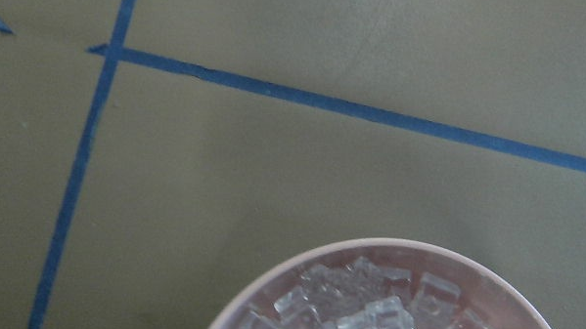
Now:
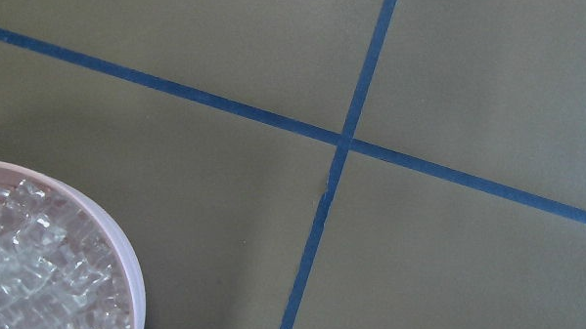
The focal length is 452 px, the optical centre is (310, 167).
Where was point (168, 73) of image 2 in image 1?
[459, 120]
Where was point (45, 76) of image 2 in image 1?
[321, 132]
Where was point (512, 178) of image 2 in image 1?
out of view
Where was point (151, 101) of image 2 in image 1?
[442, 152]
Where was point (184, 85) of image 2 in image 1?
[477, 132]
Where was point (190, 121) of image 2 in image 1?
[489, 172]
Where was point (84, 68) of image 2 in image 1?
[364, 121]
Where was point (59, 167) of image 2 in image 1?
[346, 235]
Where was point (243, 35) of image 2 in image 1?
[535, 73]
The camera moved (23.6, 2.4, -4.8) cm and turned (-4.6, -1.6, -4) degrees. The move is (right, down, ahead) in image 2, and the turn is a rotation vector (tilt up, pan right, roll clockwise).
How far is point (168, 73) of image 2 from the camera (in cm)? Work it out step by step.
Match in image 1: (459, 120)
Lens distortion: small
Corrected for the turn = (459, 120) rotated by (4.6, 1.6, 4) degrees = (479, 94)
Parallax in x = 479 - 168 = 311 px
Pixels from centre = 479 - 310 = 169 px
Depth = (focal length * move right - pixels from centre * move ahead) / parallax = (452 * 23.6 - 169 * (-4.8)) / 311 = (10667.2 - (-811.2)) / 311 = 11478.4 / 311 = 36.9 cm
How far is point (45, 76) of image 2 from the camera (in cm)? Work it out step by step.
Match in image 1: (321, 132)
Lens distortion: small
Corrected for the turn = (321, 132) rotated by (4.6, 1.6, 4) degrees = (338, 96)
Parallax in x = 338 - 45 = 293 px
Pixels from centre = 338 - 310 = 28 px
Depth = (focal length * move right - pixels from centre * move ahead) / parallax = (452 * 23.6 - 28 * (-4.8)) / 293 = (10667.2 - (-134.4)) / 293 = 10801.6 / 293 = 36.9 cm
